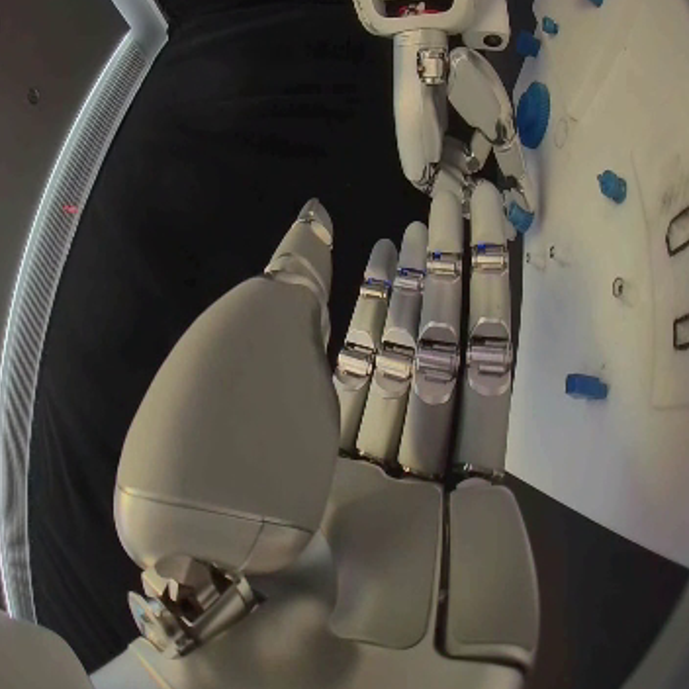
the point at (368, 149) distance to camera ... 58.2 centimeters.
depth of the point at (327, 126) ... 59.6 centimeters.
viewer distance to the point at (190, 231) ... 61.9 centimeters.
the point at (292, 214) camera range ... 60.1 centimeters.
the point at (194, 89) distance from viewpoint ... 65.9 centimeters.
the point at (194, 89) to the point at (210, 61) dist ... 11.7 centimeters.
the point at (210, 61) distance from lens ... 66.2 centimeters.
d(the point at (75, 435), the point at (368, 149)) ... 120.6 centimeters.
